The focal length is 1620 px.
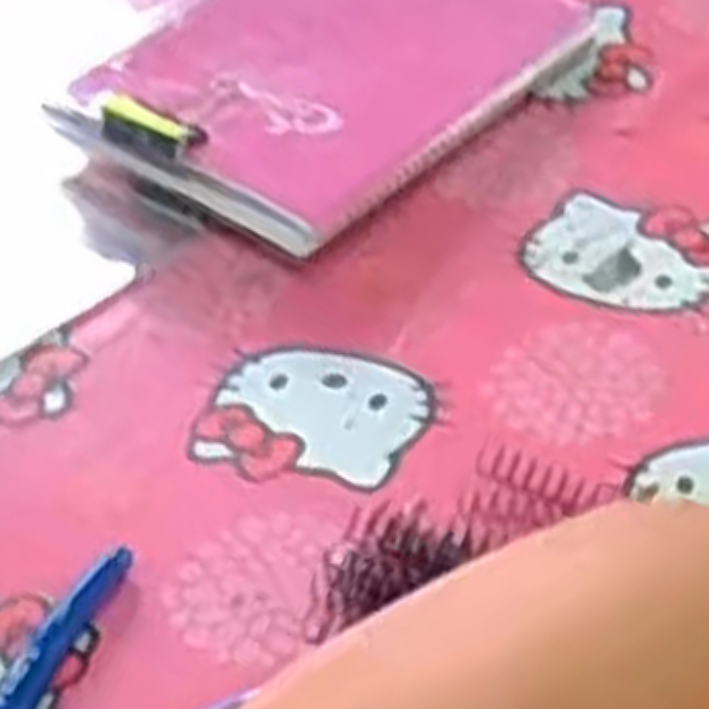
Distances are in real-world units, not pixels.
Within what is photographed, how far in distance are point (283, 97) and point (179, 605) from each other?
257mm

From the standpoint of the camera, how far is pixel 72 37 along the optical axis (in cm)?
80.0

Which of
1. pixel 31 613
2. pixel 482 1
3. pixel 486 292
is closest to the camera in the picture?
pixel 31 613

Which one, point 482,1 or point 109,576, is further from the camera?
point 482,1

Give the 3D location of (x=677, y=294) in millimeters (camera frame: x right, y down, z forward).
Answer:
(128, -24, 644)

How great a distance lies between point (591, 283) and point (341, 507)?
0.511ft

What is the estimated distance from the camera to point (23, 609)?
0.535 m

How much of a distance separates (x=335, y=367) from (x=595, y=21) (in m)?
0.263

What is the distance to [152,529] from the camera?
0.558m

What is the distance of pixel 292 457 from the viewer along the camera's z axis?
584 mm

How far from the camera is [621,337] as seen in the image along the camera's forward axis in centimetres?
62.4

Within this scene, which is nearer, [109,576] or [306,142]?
[109,576]

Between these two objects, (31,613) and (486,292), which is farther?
(486,292)

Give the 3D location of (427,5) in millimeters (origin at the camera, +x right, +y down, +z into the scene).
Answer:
(34, -164, 780)

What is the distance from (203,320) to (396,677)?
40.6cm

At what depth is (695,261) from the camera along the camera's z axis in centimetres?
66.0

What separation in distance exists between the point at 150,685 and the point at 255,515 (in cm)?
8.0

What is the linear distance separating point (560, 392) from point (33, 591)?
0.674 feet

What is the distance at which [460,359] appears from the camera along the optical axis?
62.2 centimetres

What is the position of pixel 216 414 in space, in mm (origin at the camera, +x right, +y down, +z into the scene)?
(-51, 23, 603)

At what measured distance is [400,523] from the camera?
0.535 m

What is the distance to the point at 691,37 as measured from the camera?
788 mm

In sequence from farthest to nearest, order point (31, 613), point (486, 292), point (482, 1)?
1. point (482, 1)
2. point (486, 292)
3. point (31, 613)
